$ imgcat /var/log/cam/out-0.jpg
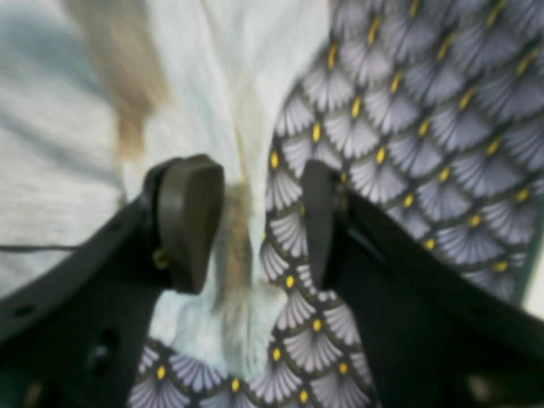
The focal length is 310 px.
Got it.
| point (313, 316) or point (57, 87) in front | point (57, 87) |
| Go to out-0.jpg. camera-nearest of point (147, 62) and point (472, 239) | point (147, 62) |
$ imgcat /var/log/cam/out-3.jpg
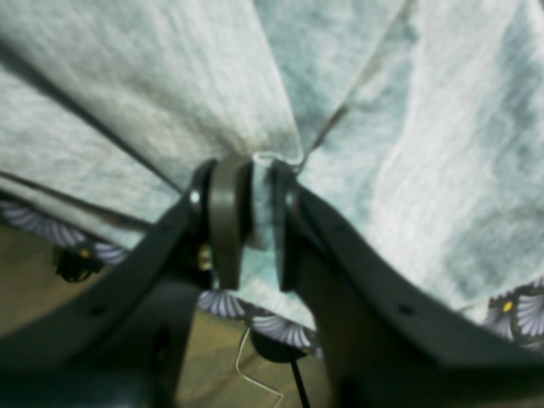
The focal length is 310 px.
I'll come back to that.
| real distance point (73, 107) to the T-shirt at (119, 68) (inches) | 1.0 |
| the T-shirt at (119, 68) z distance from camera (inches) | 4.2 |
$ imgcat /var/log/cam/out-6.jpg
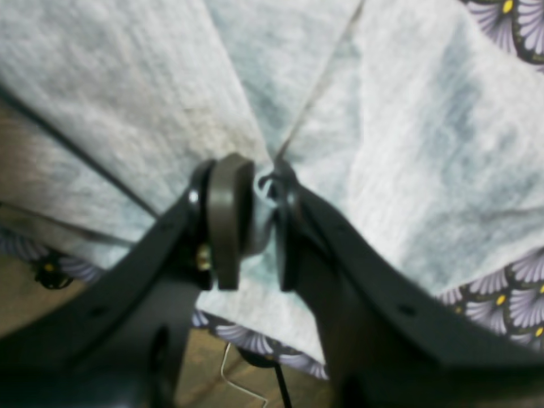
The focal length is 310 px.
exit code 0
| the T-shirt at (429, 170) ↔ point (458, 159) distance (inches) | 0.5 |
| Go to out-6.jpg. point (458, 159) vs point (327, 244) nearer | point (327, 244) |
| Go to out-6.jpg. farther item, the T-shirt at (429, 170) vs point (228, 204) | T-shirt at (429, 170) |
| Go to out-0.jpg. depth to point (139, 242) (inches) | 3.1 |
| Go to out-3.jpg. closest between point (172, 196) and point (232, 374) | point (172, 196) |
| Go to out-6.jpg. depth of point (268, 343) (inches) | 6.3 |
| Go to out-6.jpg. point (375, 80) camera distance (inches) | 4.8 |
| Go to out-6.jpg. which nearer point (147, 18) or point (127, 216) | point (147, 18) |
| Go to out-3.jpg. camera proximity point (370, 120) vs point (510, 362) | point (510, 362) |
